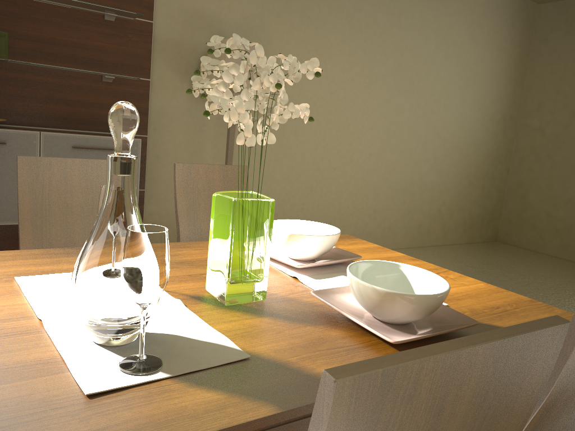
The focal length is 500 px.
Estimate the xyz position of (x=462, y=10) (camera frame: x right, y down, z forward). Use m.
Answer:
(1.89, -2.21, 5.37)

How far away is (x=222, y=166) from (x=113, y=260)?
140cm

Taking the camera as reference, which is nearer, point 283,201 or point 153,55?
point 153,55

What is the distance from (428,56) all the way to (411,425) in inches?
208

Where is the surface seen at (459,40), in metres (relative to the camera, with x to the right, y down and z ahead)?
(1.88, -1.91, 5.44)

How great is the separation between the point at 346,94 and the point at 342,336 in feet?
13.0

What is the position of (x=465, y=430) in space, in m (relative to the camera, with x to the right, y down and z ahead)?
(0.19, 0.23, 0.54)

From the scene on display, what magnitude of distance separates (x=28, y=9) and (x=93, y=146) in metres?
0.94

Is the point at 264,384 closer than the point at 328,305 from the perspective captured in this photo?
Yes

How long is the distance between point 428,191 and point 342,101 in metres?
1.63

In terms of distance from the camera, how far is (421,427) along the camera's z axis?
482 millimetres

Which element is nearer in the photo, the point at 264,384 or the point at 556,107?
the point at 264,384

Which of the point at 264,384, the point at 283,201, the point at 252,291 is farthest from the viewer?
the point at 283,201

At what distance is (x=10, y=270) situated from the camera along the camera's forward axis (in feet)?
4.06

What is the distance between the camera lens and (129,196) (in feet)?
2.81

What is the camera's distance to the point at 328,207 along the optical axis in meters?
4.87

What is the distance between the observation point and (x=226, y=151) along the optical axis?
149 inches

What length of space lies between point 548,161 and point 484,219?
1014 millimetres

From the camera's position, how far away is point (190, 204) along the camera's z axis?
210 cm

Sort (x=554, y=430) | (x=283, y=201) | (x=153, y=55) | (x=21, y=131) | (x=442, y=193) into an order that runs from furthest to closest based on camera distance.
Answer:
(x=442, y=193), (x=283, y=201), (x=153, y=55), (x=21, y=131), (x=554, y=430)

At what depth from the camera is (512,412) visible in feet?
1.93

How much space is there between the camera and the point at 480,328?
1.16 metres

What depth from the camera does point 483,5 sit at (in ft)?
18.2
